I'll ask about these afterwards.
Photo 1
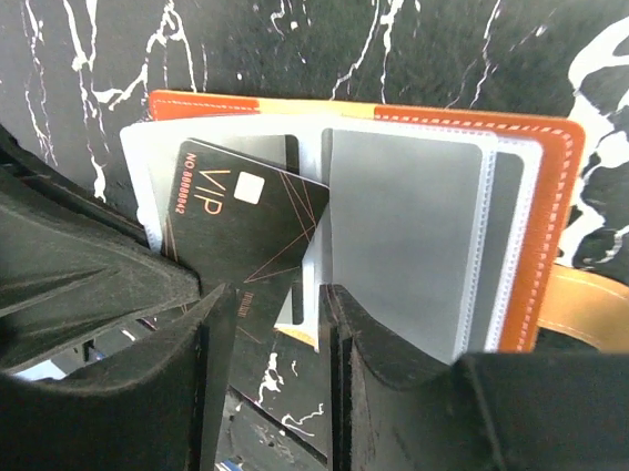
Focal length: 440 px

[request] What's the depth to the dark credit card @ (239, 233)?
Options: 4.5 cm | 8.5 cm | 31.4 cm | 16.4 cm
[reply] 16.4 cm
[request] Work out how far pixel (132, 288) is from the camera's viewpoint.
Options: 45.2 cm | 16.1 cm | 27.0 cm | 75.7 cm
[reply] 16.1 cm
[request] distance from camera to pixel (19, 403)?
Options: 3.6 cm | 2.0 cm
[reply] 3.6 cm
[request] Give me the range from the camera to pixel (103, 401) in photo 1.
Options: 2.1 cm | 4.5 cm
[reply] 4.5 cm
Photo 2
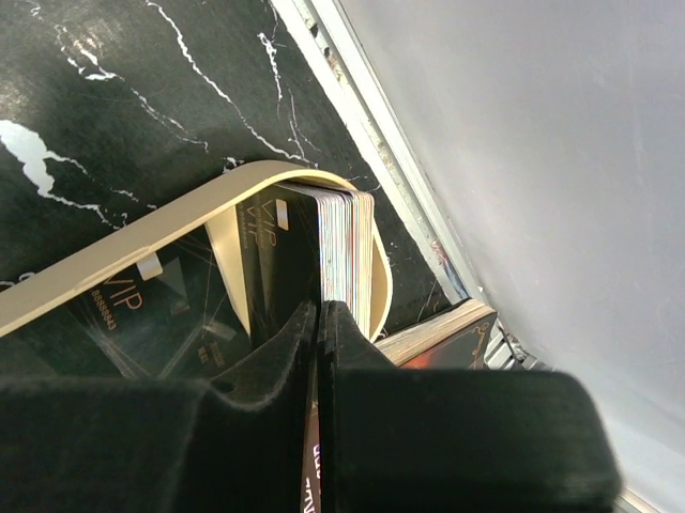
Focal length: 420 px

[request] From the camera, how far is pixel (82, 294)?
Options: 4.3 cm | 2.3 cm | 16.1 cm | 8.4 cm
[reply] 16.1 cm
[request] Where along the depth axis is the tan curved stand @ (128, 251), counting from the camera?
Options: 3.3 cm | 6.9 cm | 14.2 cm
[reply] 14.2 cm
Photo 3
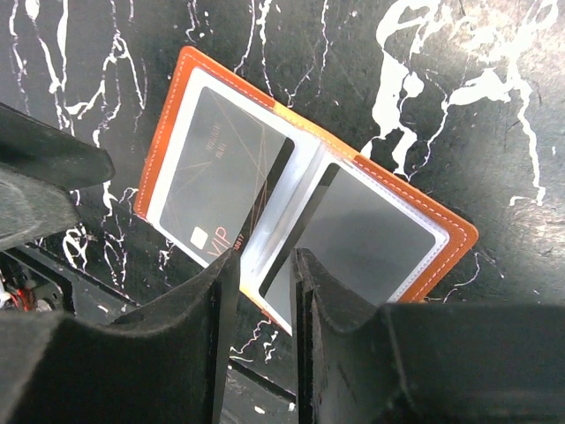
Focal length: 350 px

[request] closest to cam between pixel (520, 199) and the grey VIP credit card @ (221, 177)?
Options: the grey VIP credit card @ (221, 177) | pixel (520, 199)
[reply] pixel (520, 199)
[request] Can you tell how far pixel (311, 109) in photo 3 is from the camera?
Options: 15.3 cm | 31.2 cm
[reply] 15.3 cm
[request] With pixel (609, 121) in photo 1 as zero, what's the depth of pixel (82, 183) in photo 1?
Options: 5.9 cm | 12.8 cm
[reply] 12.8 cm
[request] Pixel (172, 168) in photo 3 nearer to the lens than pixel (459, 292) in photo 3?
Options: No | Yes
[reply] No
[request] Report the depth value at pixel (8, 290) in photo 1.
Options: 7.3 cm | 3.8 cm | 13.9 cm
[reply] 13.9 cm
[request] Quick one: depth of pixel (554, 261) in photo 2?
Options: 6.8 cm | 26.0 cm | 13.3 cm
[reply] 26.0 cm
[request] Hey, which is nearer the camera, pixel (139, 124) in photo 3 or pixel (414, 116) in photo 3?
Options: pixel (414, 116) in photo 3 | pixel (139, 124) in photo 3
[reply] pixel (414, 116) in photo 3
